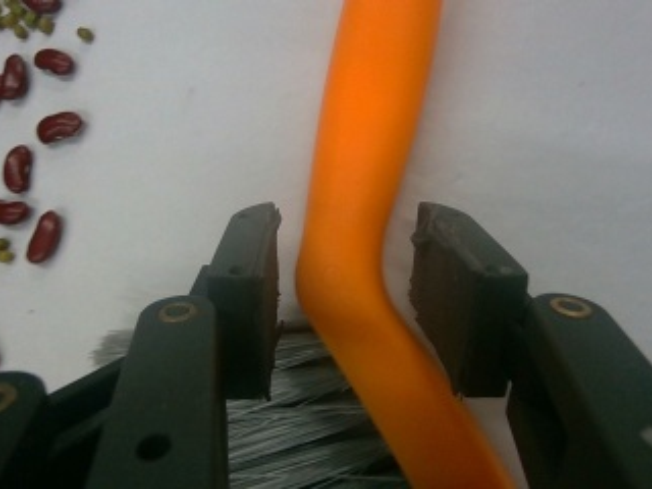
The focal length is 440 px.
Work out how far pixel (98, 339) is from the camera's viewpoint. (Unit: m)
Estimated at 0.126 m.
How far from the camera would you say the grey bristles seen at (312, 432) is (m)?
About 0.097 m from the camera.
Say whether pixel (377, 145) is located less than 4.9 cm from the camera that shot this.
no
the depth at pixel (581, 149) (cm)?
Depth: 10.7 cm.
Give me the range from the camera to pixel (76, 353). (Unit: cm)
It's about 12.7 cm away.
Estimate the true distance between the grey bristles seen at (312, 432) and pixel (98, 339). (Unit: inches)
Around 2.8 in.
